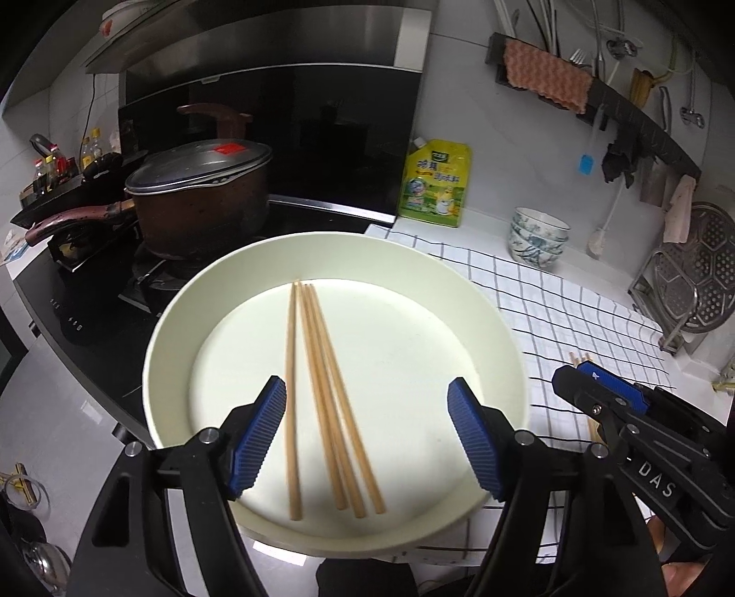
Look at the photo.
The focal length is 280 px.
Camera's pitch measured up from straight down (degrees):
50
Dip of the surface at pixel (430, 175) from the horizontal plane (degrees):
71
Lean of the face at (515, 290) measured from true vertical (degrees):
82
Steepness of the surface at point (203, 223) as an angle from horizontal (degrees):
88
